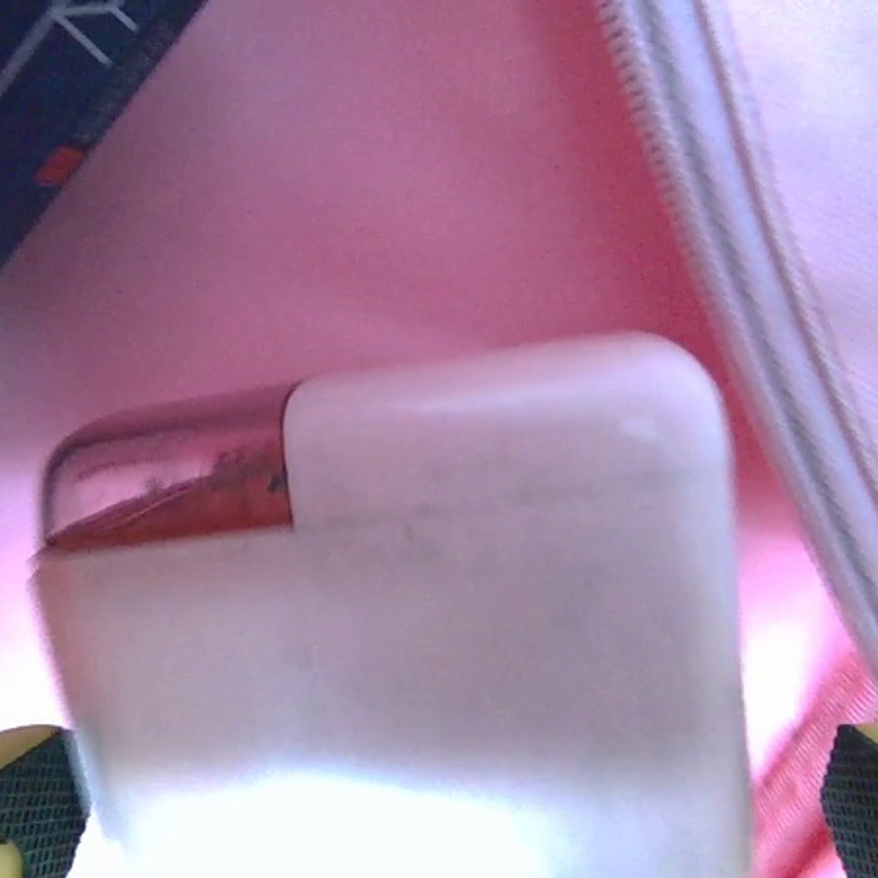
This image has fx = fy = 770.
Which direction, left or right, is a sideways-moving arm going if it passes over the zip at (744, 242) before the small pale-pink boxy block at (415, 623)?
Left.

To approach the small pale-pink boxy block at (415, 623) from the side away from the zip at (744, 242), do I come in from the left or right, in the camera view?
Left.

